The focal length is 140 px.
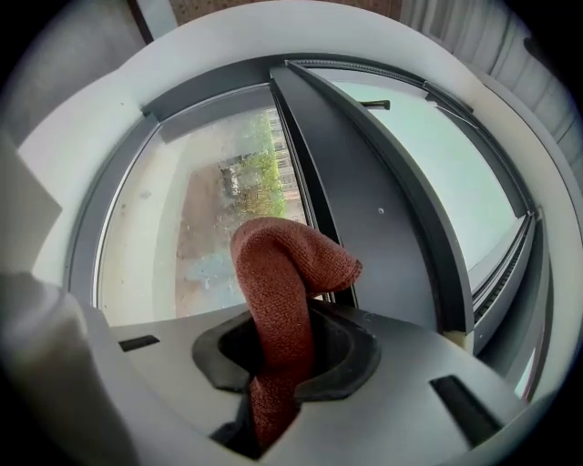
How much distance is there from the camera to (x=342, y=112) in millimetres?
154

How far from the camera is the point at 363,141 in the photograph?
5.09 inches

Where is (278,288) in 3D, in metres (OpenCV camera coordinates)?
(-0.007, 0.033, 0.073)

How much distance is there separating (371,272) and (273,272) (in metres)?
0.067

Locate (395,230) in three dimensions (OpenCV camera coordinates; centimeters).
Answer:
(8.4, 0.1, 9.4)

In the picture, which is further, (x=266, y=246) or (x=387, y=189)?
(x=387, y=189)

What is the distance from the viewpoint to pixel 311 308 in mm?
83

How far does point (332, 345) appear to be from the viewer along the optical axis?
0.064 m

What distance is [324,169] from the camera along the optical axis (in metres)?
0.121

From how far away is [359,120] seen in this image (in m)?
0.133

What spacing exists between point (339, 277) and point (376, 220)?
0.055 m

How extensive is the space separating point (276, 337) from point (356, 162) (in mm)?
158

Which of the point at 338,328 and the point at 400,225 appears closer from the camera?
the point at 338,328

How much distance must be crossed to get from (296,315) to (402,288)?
7.7 centimetres

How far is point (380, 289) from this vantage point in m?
0.080

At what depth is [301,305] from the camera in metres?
0.074

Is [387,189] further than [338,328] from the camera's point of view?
Yes
